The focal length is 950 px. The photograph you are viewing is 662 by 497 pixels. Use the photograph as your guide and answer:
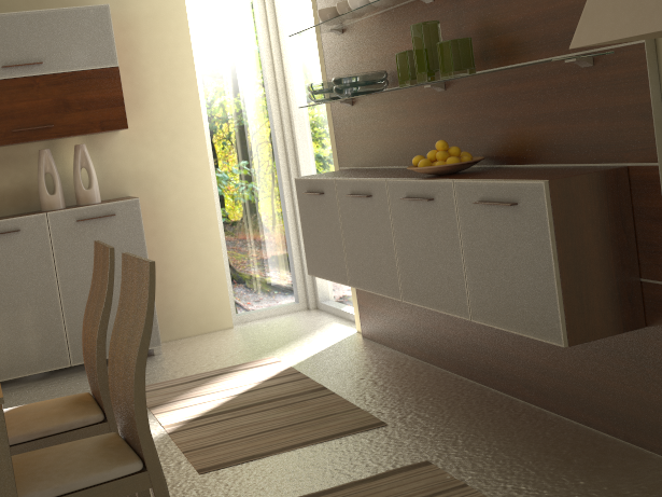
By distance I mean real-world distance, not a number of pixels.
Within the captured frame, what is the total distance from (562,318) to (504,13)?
1.31 meters

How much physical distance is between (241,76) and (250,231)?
3.61 feet

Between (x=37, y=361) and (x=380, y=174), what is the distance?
2574mm

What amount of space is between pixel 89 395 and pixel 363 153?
7.86ft

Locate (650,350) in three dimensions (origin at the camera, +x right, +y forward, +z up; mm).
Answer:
(1116, 3389, -355)

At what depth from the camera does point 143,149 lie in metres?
6.34

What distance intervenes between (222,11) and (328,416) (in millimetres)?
3351

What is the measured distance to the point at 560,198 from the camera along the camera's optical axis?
3214mm

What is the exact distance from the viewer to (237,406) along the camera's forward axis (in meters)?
4.75

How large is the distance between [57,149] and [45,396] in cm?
162

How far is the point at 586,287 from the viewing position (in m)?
3.28

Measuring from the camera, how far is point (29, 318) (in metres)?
5.82

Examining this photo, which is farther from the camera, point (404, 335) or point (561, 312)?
point (404, 335)

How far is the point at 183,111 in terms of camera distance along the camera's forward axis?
6422 mm

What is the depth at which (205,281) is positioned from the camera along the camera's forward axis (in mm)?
6572

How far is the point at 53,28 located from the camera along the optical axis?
18.8 ft

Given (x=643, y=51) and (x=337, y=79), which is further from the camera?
(x=337, y=79)

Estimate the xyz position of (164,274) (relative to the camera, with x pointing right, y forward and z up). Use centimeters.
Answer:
(-113, 646, -17)

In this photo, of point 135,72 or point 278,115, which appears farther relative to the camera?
point 278,115

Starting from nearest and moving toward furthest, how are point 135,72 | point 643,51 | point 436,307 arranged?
point 643,51
point 436,307
point 135,72

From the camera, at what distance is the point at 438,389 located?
15.1 ft

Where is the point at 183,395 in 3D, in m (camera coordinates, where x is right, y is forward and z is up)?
(-0.78, 5.10, -0.77)

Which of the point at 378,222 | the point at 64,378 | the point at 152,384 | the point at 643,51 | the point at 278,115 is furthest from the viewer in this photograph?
the point at 278,115
